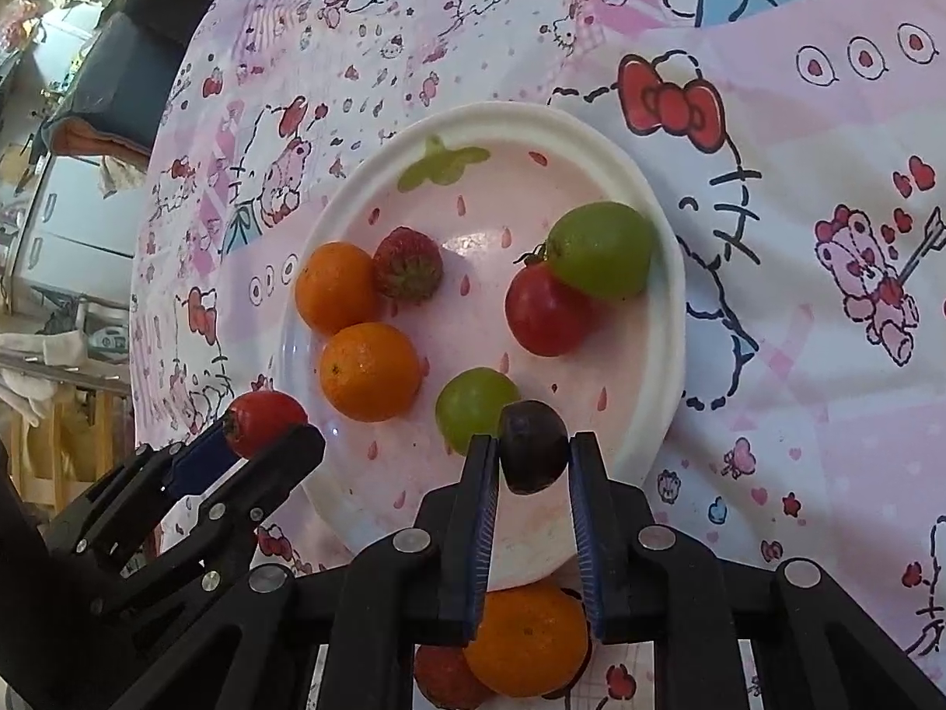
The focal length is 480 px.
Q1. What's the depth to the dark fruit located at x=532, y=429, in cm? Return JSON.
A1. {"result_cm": 11.5}

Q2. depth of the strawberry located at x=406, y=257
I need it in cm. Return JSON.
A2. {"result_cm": 19.5}

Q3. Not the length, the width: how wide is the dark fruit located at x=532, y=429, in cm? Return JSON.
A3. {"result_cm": 1.7}

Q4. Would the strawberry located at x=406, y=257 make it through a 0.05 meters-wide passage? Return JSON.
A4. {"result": true}

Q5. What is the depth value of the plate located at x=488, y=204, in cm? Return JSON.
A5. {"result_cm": 20.4}

